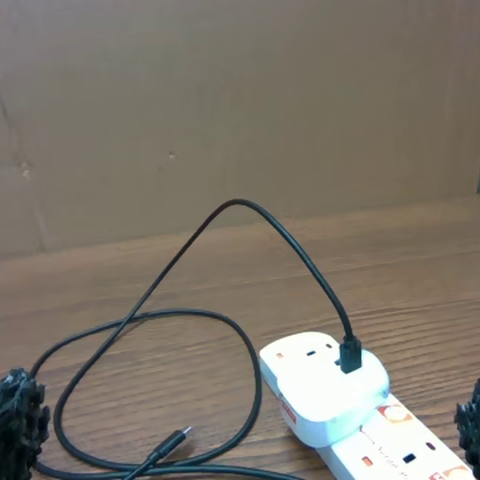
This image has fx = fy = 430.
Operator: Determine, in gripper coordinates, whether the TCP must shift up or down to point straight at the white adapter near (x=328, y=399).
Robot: Go down.
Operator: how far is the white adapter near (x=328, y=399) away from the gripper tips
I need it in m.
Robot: That's about 0.186 m.
